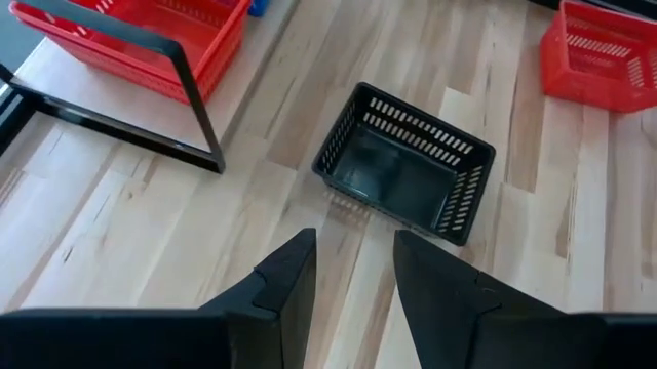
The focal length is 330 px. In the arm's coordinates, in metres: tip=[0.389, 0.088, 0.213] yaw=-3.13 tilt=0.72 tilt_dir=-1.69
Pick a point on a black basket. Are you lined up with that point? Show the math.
Black basket: at (407, 163)
Spot straight below the gripper: (315, 291)
Gap right in the image ≈ 0.103 m
Gap up in the image ≈ 0.141 m
Image right, in the arm's axes = (cos(yaw), sin(yaw)) = (cos(-3.13), sin(-3.13)) = (-1.000, -0.012)
Image up, in the arm's axes = (-sin(yaw), cos(yaw)) = (0.012, -1.000)
Move = gap right × image right + gap up × image up = 0.103 × (-1.000, -0.012) + 0.141 × (0.012, -1.000) = (-0.101, -0.142) m
Goal = tip + move = (0.389, 0.088) + (-0.101, -0.142) = (0.288, -0.054) m
Length of the move = √((-0.101)² + (-0.142)²) = 0.174 m
Lined up (within 0.02 m)? 0.174 ≥ 0.02, so no
